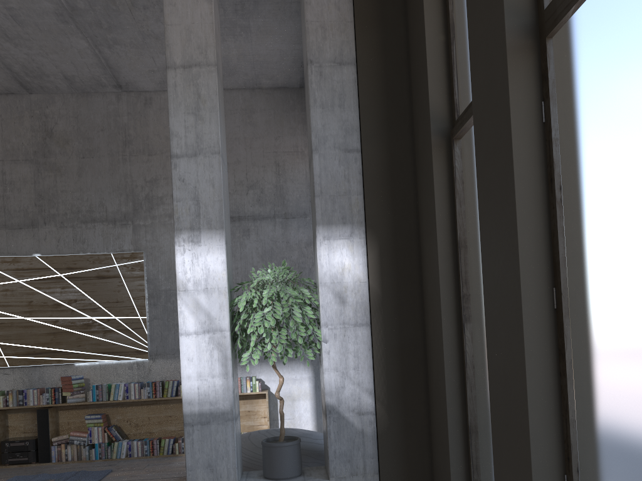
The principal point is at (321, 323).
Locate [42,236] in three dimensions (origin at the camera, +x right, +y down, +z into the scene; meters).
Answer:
(-3.89, -1.21, 7.67)

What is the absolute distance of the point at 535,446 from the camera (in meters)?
2.66

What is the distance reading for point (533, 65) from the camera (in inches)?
106

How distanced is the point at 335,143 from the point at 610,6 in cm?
256

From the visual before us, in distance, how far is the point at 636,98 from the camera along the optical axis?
2.06m

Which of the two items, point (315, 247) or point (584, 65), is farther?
point (315, 247)

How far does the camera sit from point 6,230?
7.64 metres

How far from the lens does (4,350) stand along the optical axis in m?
7.50

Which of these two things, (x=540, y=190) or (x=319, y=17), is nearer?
(x=540, y=190)

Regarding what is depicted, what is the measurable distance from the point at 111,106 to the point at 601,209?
732 centimetres

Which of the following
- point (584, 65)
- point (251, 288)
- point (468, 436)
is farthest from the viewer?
point (251, 288)

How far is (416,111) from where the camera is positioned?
443 cm

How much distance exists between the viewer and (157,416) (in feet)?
25.3

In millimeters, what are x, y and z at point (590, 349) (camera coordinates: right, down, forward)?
(1204, 118, 2452)

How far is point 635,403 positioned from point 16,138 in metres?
8.30

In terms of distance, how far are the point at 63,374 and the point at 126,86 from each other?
410 centimetres

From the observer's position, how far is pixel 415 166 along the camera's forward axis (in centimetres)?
454

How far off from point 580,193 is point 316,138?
255 centimetres

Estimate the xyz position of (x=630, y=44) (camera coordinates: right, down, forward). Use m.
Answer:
(1.17, -1.05, 2.08)

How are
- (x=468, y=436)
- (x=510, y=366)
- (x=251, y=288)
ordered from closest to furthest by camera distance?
(x=510, y=366)
(x=468, y=436)
(x=251, y=288)

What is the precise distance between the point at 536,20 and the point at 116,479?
597 centimetres

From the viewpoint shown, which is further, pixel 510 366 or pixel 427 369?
pixel 427 369

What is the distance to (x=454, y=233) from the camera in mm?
4057
